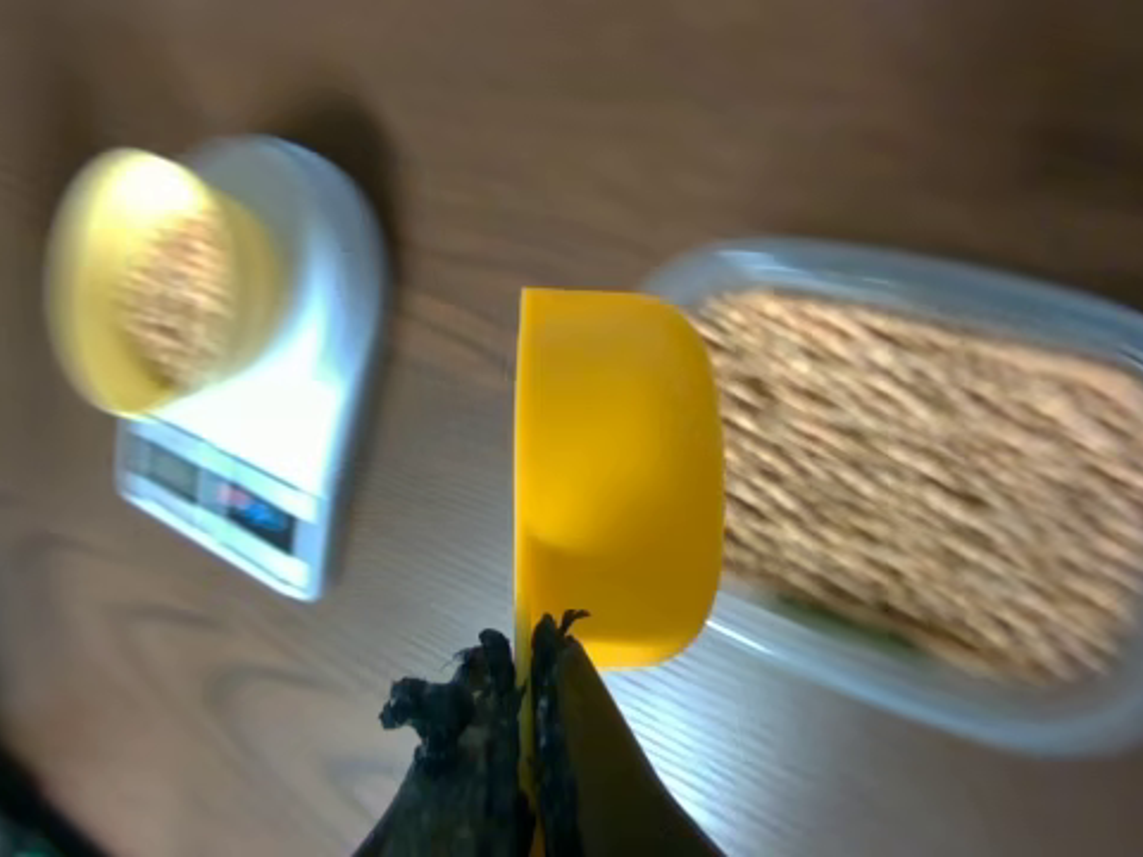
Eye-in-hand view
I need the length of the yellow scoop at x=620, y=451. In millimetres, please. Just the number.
59
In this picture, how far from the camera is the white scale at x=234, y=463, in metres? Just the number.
0.409
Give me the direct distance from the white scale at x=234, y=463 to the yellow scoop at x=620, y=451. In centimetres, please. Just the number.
33.5
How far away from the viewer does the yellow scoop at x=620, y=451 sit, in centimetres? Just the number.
11.5
